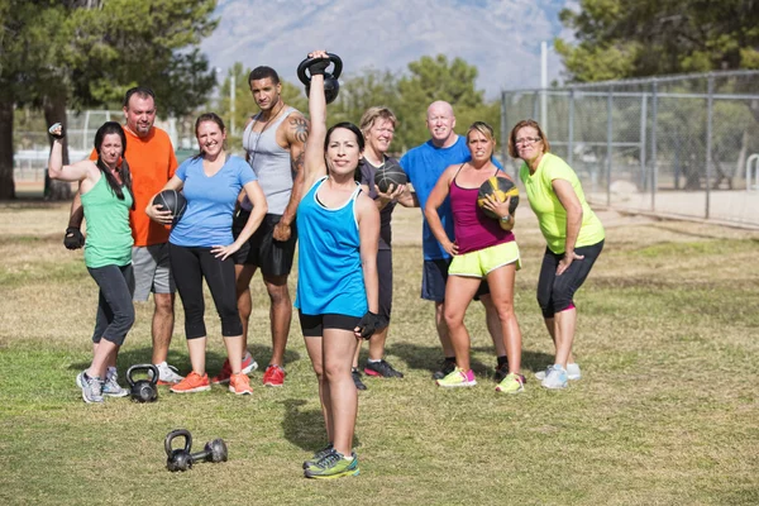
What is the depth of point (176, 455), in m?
10.443
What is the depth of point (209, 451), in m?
10.709
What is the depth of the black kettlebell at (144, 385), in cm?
1332.0
